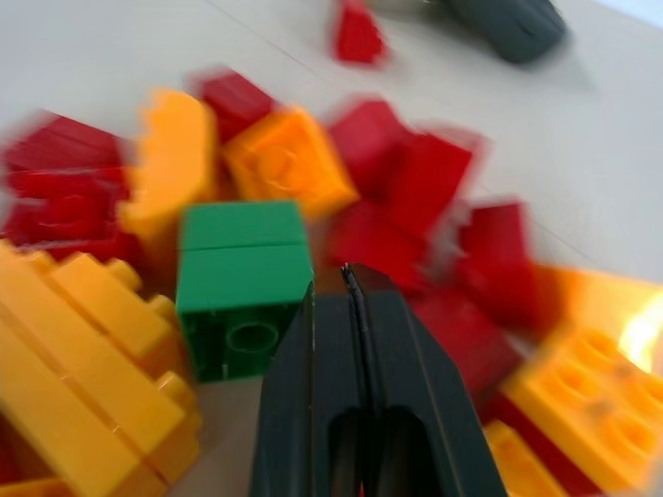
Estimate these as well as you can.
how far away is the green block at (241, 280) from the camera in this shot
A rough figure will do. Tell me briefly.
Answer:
About 4in from the camera.
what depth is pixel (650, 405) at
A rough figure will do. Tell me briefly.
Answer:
4in.
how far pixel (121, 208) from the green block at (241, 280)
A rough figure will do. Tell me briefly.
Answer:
About 2in.
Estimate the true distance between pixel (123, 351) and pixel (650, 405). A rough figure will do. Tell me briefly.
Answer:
5in
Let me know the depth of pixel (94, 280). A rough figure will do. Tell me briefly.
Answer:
Depth: 4in.
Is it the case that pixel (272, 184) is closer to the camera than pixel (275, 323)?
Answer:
no
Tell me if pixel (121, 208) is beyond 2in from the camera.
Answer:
yes
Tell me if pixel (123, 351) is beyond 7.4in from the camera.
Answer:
no
